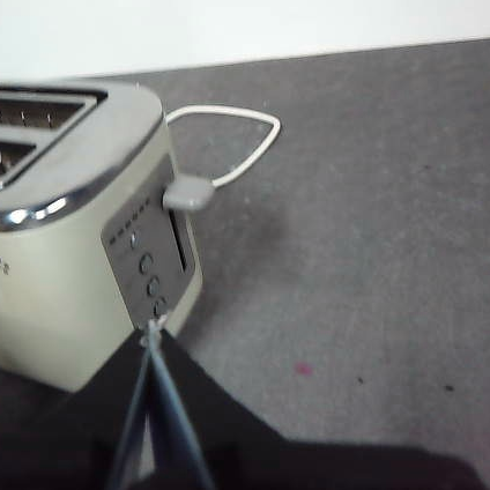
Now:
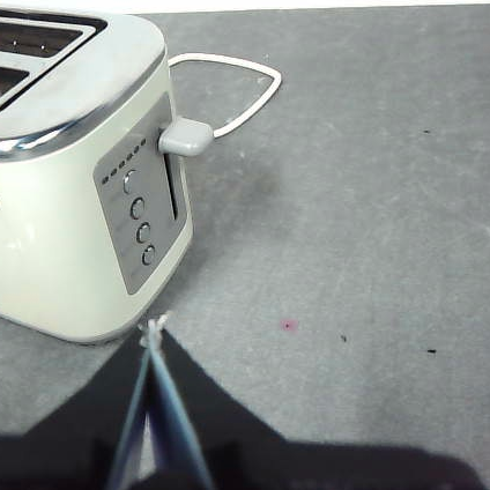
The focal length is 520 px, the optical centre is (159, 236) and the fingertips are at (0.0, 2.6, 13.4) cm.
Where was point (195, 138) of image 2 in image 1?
[197, 194]
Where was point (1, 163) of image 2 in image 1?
[13, 232]
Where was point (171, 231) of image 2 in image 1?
[181, 283]
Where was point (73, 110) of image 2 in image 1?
[79, 178]
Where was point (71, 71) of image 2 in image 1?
[75, 142]
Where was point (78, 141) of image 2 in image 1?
[84, 206]
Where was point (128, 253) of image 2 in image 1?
[139, 307]
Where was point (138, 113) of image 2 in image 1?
[140, 176]
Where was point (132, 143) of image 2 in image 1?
[136, 204]
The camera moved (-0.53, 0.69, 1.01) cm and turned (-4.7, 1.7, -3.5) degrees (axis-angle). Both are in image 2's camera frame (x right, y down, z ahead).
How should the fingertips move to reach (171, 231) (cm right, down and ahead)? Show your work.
Same point in image 1: (181, 283)
Lens distortion: small
Corrected for the turn = (181, 283) rotated by (4.7, -1.7, 3.5) degrees = (164, 241)
Disparity in y = 241 - 231 = 10 px
Pixels from centre = 241 - 236 = 5 px
Depth = (focal length × move down - pixels from centre × move ahead) / disparity = (520 × 0.69 - 5 × 1.01) / 10 = (358.8 - 5.05) / 10 = 353.75 / 10 = 35.4 cm
Right of the camera = (x - centre x) × depth / focal length = (171 - 159) × 35.4 / 520 = 0.8 cm
Down from the camera = (y - centre y) × depth / focal length = (231 - 236) × 35.4 / 520 = -0.3 cm
From the fingertips = (right, down, depth) - fingertips = (0.8, -0.3, 35.4) - (0.0, 2.6, 13.4) = (0.8, -2.9, 22.0) cm
Would the fingertips close on that exact spot? no
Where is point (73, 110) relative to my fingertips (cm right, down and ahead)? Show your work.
Same point in image 1: (79, 178)
Lens distortion: small
Corrected for the turn = (79, 178) rotated by (4.7, -1.7, 3.5) degrees = (67, 129)
Disparity in y = 129 - 110 = 19 px
Pixels from centre = 129 - 236 = -107 px
Depth = (focal length × move down - pixels from centre × move ahead) / disparity = (520 × 0.69 - (-107) × 1.01) / 19 = (358.8 - (-108.07)) / 19 = 466.87 / 19 = 24.6 cm
Right of the camera = (x - centre x) × depth / focal length = (73 - 159) × 24.6 / 520 = -4.1 cm
Down from the camera = (y - centre y) × depth / focal length = (110 - 236) × 24.6 / 520 = -6.0 cm
From the fingertips = (right, down, depth) - fingertips = (-4.1, -6.0, 24.6) - (0.0, 2.6, 13.4) = (-4.1, -8.6, 11.2) cm
Would the fingertips close on that exact spot? no
